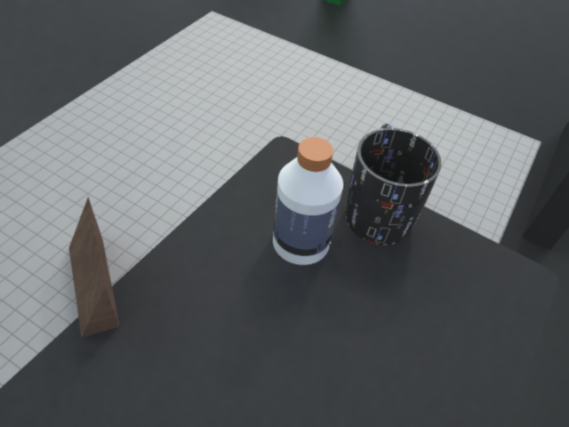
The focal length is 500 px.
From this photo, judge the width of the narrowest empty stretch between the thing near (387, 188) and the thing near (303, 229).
Approximately 24mm.
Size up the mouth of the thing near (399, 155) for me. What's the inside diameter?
Approximately 76mm.
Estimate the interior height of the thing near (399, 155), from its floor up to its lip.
Approximately 93mm.
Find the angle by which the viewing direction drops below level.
Approximately 49 deg.
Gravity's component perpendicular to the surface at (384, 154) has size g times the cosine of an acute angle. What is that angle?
Approximately 89 deg.
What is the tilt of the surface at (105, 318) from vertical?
Approximately 0 deg.
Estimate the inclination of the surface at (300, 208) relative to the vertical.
Approximately 1 deg.
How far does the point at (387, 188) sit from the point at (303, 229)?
Approximately 86mm.
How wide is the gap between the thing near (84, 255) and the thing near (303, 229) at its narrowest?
Approximately 163mm.
